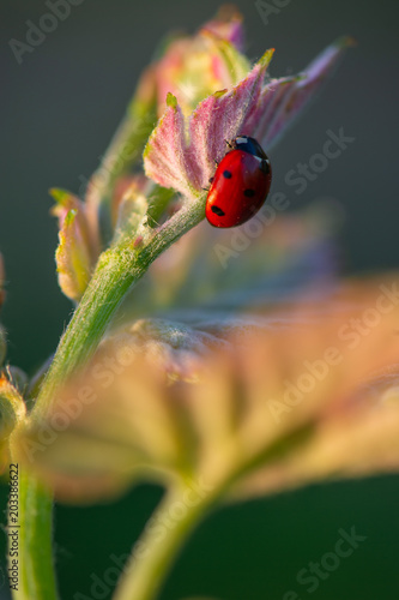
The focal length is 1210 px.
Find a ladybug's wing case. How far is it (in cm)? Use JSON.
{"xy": [237, 189], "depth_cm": 8.8}
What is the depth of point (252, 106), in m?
0.082
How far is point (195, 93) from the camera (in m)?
0.094
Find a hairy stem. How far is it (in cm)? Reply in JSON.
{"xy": [68, 363], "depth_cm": 7.7}
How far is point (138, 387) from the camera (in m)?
0.077
